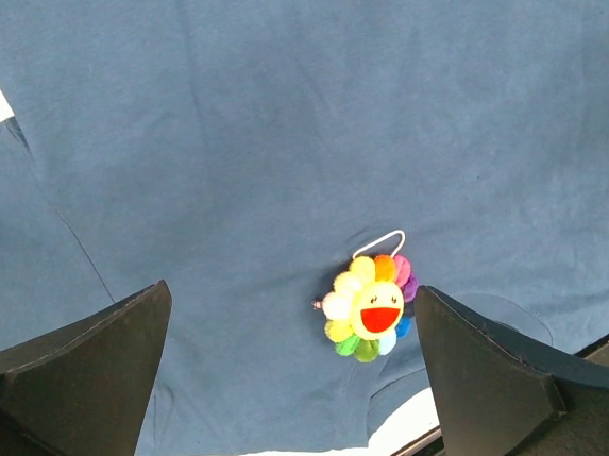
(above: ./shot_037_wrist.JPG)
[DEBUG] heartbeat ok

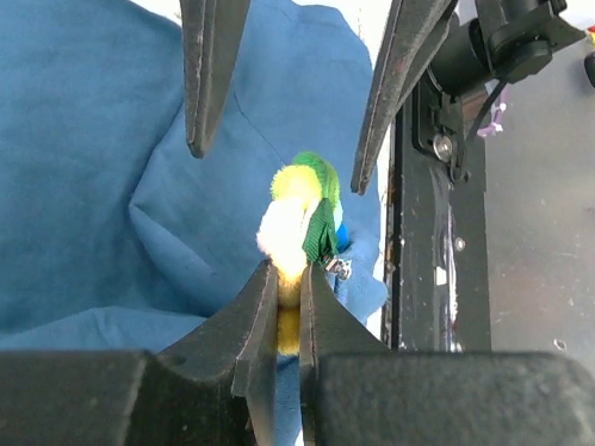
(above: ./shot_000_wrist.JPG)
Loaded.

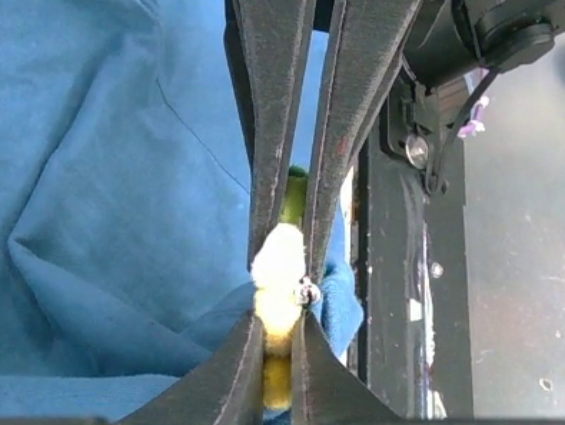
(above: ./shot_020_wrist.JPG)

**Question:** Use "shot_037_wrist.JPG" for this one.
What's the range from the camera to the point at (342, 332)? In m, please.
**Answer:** About 0.255 m from the camera.

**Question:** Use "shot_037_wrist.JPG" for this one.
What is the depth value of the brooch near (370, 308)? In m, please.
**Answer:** It's about 0.255 m away.

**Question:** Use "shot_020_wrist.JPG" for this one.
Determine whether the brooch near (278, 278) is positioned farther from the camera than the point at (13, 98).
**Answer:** No

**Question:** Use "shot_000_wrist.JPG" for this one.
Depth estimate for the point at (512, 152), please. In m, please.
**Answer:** It's 0.553 m away.

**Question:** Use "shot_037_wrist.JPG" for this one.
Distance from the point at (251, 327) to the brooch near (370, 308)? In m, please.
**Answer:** Just about 0.076 m.

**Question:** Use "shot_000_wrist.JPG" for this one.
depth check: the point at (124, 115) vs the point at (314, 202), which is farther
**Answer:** I'd go with the point at (124, 115).

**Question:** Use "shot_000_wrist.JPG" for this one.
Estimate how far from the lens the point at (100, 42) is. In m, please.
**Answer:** Somewhere near 0.288 m.

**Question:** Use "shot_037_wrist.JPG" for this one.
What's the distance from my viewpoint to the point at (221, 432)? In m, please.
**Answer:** Close to 0.281 m.

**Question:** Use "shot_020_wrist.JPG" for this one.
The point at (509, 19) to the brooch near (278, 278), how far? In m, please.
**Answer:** My estimate is 0.327 m.

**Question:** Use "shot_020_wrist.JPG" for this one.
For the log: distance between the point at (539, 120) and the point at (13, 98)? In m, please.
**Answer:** approx 0.586 m

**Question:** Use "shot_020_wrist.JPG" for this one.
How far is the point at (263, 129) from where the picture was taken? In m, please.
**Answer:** The camera is 0.130 m from the point at (263, 129).

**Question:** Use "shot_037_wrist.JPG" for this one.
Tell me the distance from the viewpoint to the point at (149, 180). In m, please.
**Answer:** 0.226 m, roughly.

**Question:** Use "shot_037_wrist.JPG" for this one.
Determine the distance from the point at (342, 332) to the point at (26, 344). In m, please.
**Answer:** That's roughly 0.188 m.

